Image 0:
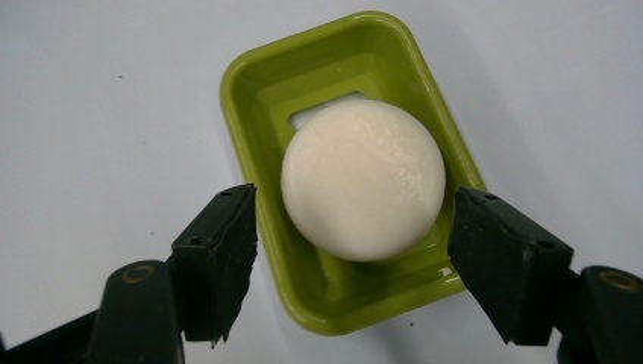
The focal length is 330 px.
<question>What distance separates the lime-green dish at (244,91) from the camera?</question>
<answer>0.156 meters</answer>
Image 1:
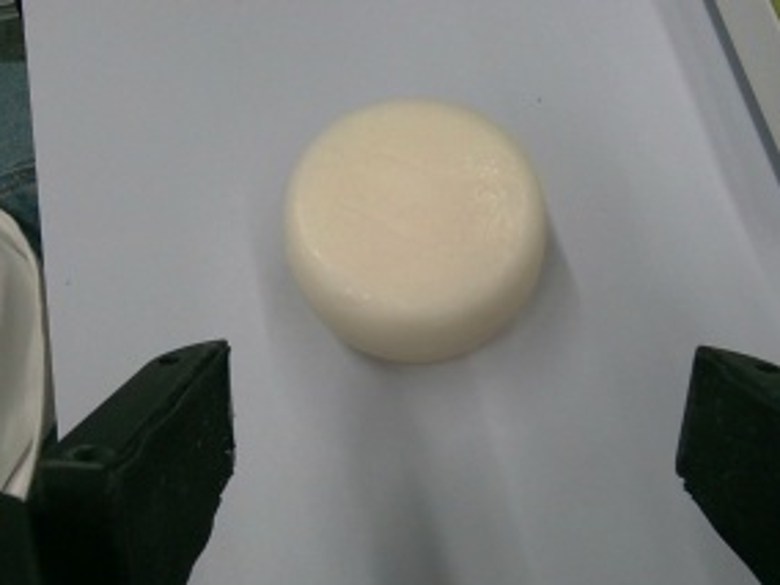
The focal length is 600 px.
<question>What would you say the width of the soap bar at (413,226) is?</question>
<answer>0.061 meters</answer>
